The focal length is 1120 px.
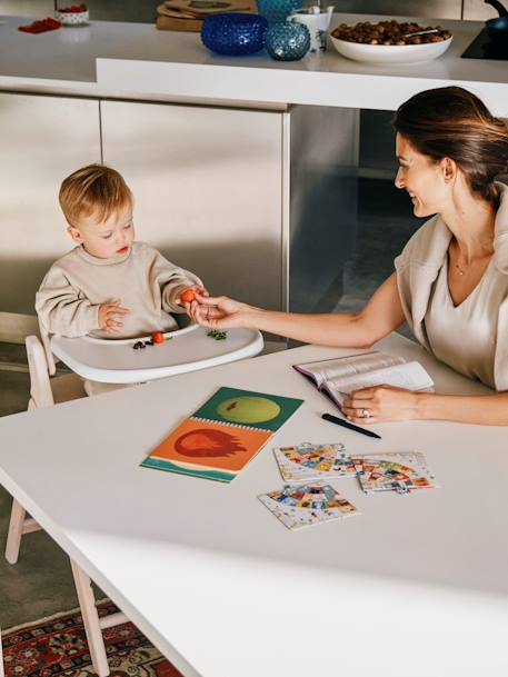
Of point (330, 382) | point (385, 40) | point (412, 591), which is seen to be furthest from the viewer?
point (385, 40)

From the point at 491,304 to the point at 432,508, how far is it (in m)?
0.59

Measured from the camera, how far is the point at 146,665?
2475mm

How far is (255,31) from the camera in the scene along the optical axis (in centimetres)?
341

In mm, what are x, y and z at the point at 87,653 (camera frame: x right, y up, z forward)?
(-376, -710, 2527)

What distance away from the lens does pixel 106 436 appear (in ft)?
6.47

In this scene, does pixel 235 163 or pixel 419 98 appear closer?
pixel 419 98

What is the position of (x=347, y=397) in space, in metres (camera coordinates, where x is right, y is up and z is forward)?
(0.17, -0.11, 2.09)

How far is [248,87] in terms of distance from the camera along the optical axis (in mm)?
3309

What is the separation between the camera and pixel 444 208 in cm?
222

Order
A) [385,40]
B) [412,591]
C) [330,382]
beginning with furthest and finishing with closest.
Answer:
[385,40]
[330,382]
[412,591]

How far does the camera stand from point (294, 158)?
351 cm

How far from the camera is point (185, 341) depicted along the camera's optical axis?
254 centimetres

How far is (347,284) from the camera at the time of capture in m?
4.68

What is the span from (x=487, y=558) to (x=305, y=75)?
6.42 ft

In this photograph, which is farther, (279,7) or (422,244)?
(279,7)

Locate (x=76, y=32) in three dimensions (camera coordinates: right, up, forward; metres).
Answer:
(-0.67, 1.15, 4.20)

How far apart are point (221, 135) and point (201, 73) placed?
9.3 inches

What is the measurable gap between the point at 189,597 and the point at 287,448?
1.46 feet

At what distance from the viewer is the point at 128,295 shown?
272cm

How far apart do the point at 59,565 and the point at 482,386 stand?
125cm

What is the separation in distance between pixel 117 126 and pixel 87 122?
4.1 inches
